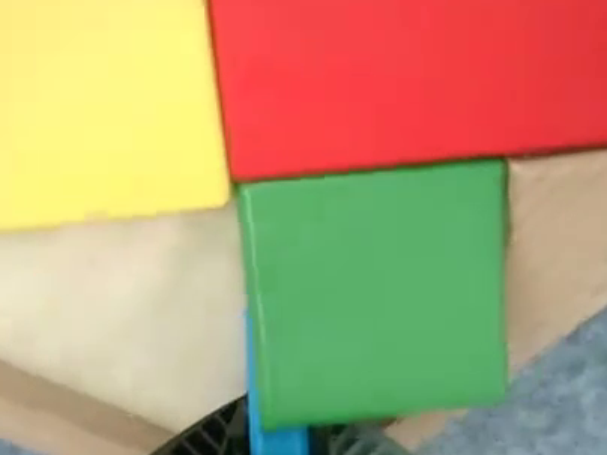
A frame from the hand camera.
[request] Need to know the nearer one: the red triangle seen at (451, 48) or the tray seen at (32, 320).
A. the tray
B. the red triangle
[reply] B
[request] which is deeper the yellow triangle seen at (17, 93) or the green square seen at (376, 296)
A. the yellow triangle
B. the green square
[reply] B
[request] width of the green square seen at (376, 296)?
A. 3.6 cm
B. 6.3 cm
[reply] A
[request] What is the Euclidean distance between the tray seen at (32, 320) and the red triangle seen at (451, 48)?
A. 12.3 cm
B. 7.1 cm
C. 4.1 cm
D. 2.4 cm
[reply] B
